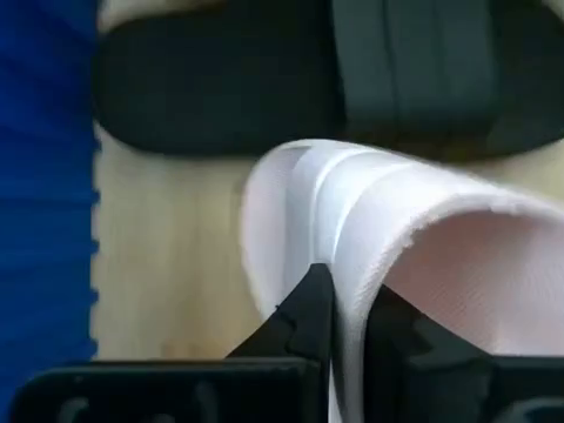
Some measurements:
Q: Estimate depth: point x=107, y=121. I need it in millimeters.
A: about 216 millimeters
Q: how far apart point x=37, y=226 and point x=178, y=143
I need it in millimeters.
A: about 80 millimeters
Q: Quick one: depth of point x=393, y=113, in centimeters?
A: about 16.5 centimeters
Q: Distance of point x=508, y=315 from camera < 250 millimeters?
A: yes
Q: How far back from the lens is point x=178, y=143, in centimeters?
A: about 21.3 centimeters
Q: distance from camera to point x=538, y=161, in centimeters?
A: about 21.1 centimeters
